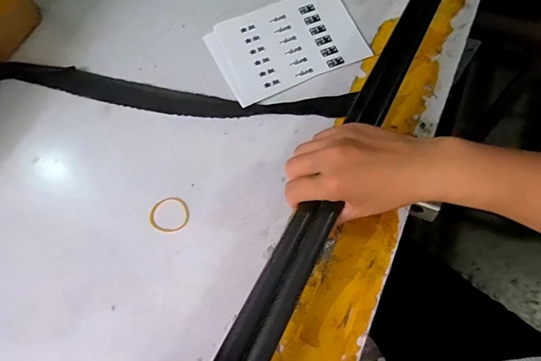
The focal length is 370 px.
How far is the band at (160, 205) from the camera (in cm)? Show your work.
Opposite edges: (148, 215), (190, 215)
Real span ≈ 4.4 cm
Span in the image = 190 − 148 = 42 px
Distance from the camera = focal length × real span / span in the image = 370 × 4.4 / 42 = 38.8 cm
